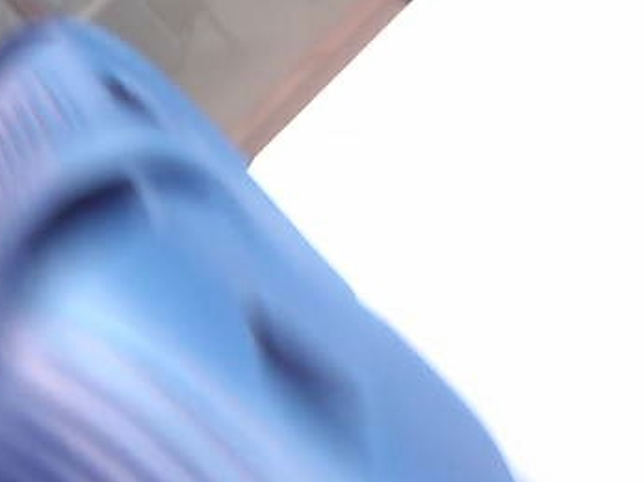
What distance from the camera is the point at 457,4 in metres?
0.790

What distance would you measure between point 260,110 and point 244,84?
12.3 centimetres

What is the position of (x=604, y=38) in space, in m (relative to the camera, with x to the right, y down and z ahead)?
(0.185, -0.133, 0.550)

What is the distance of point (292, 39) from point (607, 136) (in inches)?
113.61

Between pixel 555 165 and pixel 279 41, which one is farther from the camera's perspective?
pixel 279 41

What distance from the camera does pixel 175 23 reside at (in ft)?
10.119

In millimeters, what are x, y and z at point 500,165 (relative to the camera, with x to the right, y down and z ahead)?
(110, -47, 521)

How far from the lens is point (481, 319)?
0.422 metres

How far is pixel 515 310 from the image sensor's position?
411mm

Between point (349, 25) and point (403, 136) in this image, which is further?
point (349, 25)

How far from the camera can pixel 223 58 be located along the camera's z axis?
3175 mm

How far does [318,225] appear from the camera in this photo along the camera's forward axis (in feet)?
2.085

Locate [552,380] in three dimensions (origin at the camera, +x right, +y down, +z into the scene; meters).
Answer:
(0.096, 0.058, 0.361)

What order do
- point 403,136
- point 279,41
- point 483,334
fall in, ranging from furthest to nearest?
point 279,41
point 403,136
point 483,334

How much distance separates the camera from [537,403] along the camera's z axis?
35.8cm

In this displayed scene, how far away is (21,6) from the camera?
2901 mm

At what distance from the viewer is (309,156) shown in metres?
0.759

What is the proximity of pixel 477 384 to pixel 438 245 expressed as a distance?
0.128 m

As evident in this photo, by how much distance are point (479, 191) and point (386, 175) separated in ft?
0.387

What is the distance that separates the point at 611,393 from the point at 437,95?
14.73 inches

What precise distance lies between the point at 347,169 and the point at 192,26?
259.2 cm

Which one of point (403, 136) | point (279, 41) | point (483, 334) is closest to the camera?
point (483, 334)

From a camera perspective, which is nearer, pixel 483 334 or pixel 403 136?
pixel 483 334
